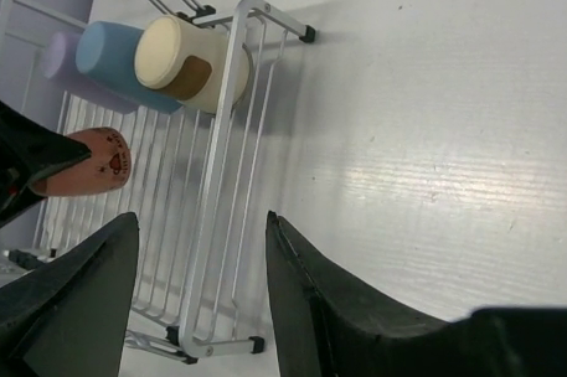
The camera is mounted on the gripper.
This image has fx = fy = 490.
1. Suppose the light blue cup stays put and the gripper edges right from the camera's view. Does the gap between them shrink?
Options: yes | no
no
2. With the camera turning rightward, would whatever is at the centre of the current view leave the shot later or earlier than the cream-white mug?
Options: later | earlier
later
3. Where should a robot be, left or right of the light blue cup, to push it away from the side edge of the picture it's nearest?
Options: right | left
left
